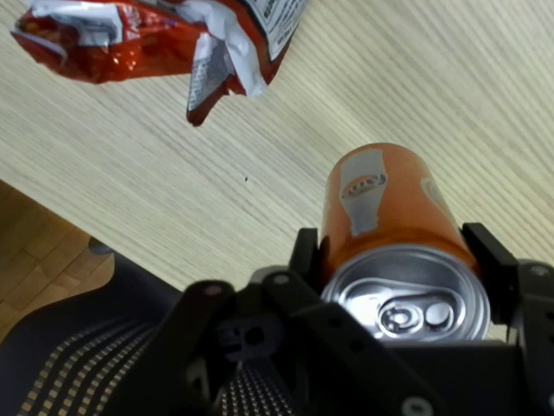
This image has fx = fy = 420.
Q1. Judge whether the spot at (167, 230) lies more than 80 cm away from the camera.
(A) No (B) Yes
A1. A

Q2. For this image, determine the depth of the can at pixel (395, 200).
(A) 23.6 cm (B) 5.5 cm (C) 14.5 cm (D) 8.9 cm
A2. C

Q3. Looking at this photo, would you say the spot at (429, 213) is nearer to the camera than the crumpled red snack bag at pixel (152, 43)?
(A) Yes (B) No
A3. A

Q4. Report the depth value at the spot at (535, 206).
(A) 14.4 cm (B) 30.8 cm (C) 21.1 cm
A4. B

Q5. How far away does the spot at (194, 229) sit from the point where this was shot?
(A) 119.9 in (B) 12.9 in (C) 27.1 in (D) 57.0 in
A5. B

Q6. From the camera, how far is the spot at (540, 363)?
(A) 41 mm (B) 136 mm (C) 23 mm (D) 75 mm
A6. D

